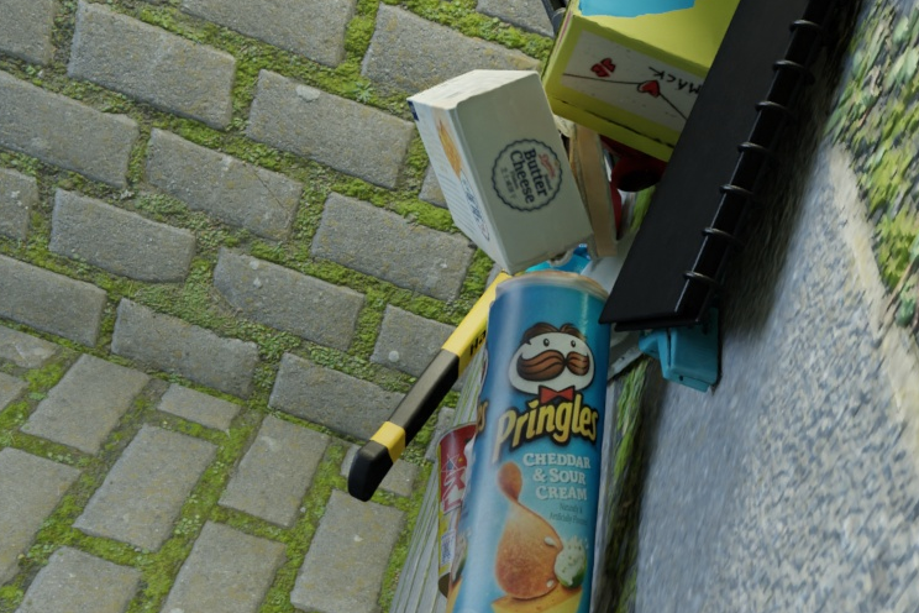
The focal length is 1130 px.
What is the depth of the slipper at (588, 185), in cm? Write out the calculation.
Edge pixels: (570, 121), (608, 257)
Real span parallel to the image plane: about 10.2 cm
Apparent span = sqrt((608 - 570)^2 + (257 - 121)^2) = 141 px
Distance = focal length * real span / apparent span = 1130 * 10.2 / 141 = 81.7 cm
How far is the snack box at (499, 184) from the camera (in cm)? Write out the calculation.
Edge pixels: (465, 72), (538, 263)
Real span parallel to the image plane: about 13.2 cm
Apparent span = sqrt((538 - 465)^2 + (263 - 72)^2) = 204 px
Distance = focal length * real span / apparent span = 1130 * 13.2 / 204 = 73.1 cm
